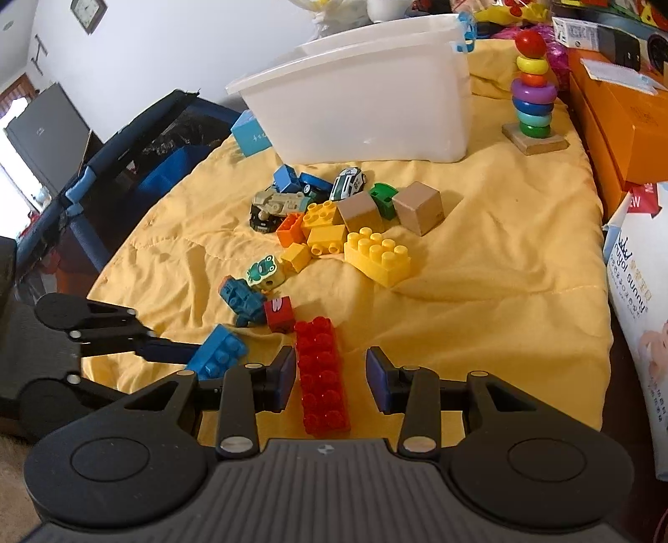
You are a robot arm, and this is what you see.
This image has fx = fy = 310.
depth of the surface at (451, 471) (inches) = 1.8
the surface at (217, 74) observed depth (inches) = 36.8
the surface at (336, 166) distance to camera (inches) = 13.8
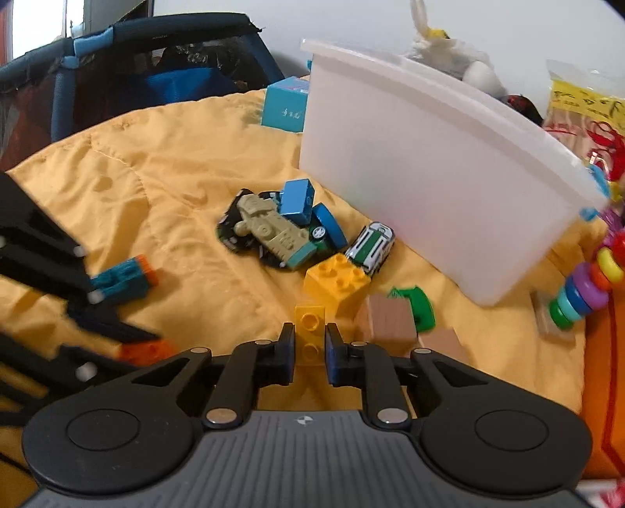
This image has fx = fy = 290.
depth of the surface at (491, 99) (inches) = 9.5
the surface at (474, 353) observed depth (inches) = 7.2
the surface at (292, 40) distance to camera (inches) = 32.9
